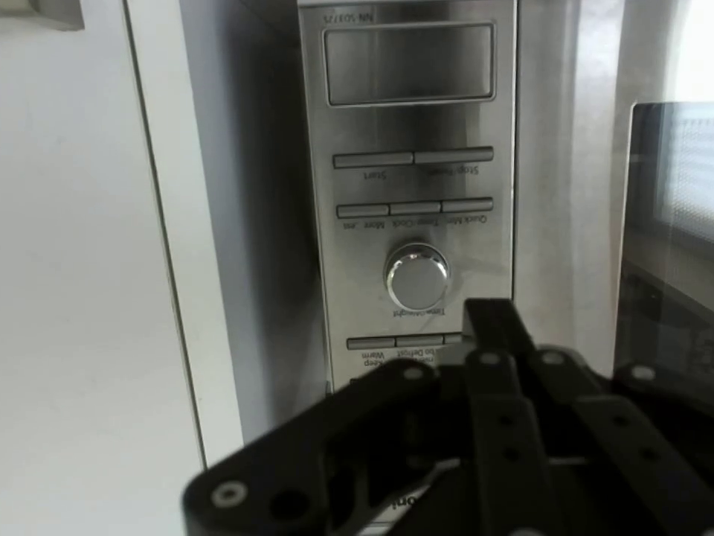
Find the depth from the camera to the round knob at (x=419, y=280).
It's roughly 0.235m from the lens.
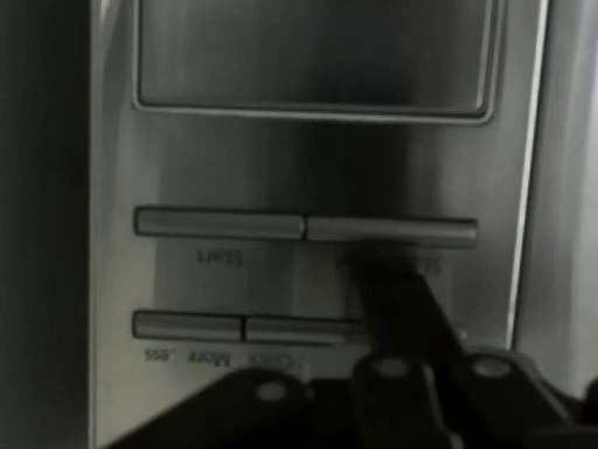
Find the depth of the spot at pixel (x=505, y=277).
It's roughly 0.173m from the lens.
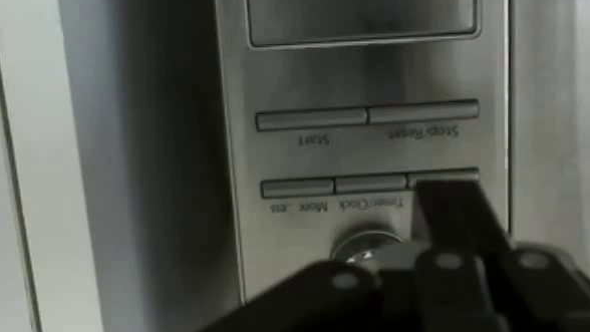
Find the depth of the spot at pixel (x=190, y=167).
It's roughly 0.345m from the lens.
